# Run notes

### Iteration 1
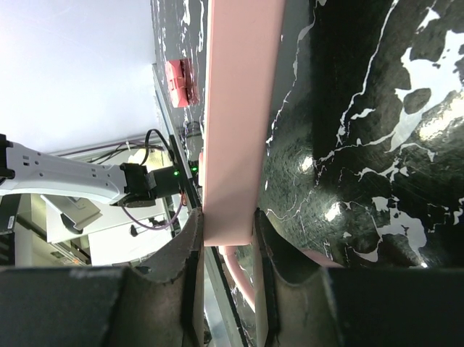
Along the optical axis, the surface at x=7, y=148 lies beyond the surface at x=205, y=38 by 4.5 in.
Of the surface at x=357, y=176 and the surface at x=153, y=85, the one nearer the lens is the surface at x=357, y=176.

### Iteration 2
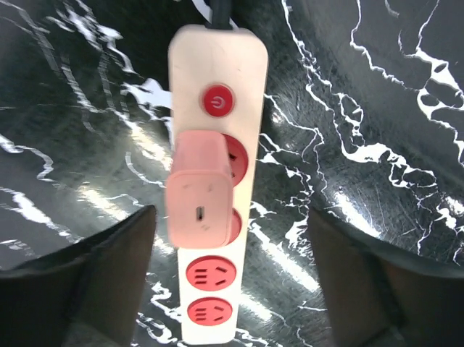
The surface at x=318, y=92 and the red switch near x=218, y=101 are 2.7 in apart.
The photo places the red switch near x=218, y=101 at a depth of 5.6 in.
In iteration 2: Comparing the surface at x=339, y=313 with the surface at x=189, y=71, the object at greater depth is the surface at x=189, y=71.
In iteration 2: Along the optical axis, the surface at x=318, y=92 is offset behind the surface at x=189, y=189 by 2.3 in.
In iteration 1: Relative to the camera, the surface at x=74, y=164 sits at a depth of 18.1 in.
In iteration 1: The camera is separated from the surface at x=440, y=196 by 3.4 in.
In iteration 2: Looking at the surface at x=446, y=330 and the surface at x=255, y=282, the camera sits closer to the surface at x=446, y=330.
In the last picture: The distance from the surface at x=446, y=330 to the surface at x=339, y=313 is 2.1 in.
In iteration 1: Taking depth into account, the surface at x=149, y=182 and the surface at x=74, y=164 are 6.3 in apart.
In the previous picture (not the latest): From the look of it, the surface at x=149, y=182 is 23.3 in from the camera.
